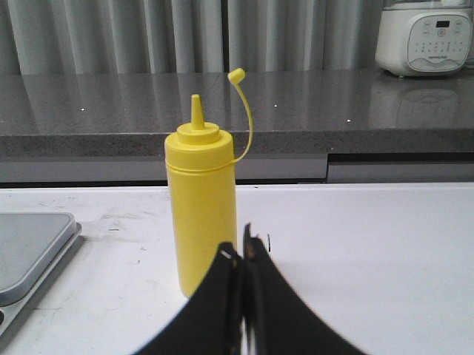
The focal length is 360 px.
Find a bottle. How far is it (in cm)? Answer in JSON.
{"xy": [201, 160], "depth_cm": 30.2}
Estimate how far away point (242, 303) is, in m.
0.09
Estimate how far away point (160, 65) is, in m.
1.15
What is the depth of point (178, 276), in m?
0.37
